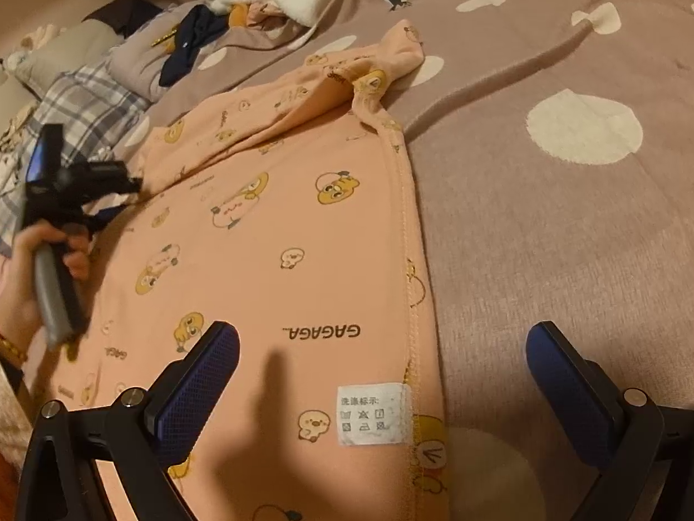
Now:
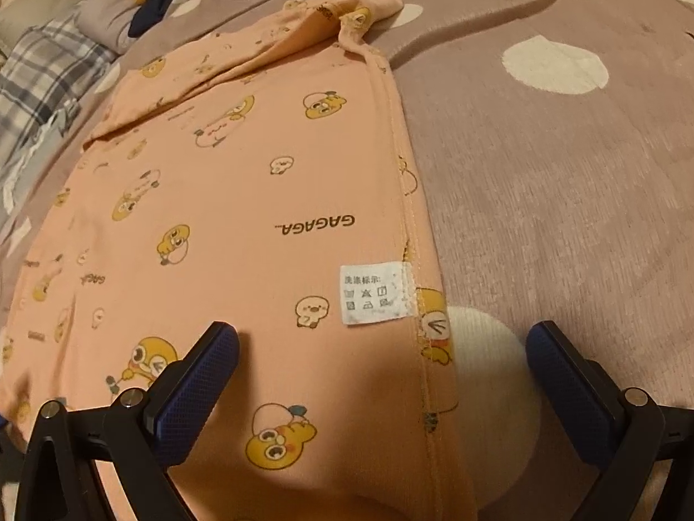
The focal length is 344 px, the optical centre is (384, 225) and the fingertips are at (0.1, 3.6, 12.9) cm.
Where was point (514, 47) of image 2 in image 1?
[540, 106]
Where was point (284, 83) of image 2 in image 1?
[297, 161]
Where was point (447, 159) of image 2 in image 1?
[463, 261]
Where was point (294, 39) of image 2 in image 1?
[309, 106]
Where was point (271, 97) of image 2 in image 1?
[285, 175]
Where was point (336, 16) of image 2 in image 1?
[349, 82]
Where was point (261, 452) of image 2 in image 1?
out of view
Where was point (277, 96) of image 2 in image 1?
[291, 175]
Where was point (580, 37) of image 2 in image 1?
[610, 87]
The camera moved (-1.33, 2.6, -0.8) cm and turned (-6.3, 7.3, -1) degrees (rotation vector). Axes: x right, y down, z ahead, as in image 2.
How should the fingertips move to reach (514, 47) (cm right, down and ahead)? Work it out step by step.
Same point in image 1: (540, 106)
Lens distortion: too large to triangulate
Depth ≈ 17.9 cm
Right of the camera ≈ 7.9 cm
Down from the camera ≈ -10.9 cm
From the fingertips = (right, down, depth) − fingertips = (7.9, -10.9, 17.9) − (0.1, 3.6, 12.9) = (7.8, -14.5, 5.0) cm
Between the fingers? no
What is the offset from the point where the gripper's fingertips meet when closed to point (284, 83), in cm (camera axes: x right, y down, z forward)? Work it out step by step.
Same point in image 1: (297, 161)
Lens distortion: too large to triangulate
Depth ≈ 19.0 cm
Right of the camera ≈ -6.1 cm
Down from the camera ≈ -8.6 cm
From the fingertips = (right, down, depth) − fingertips = (-6.1, -8.6, 19.0) − (0.1, 3.6, 12.9) = (-6.2, -12.2, 6.1) cm
Between the fingers? no
